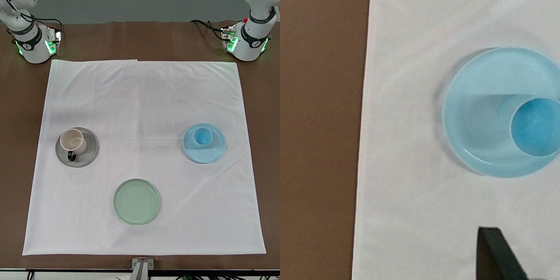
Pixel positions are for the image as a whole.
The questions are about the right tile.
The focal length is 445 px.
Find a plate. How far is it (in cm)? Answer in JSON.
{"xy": [479, 112], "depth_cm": 62.7}
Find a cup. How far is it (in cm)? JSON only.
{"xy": [542, 127], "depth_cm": 57.6}
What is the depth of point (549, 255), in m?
0.657
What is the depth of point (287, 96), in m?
0.630
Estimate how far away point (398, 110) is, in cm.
63.1
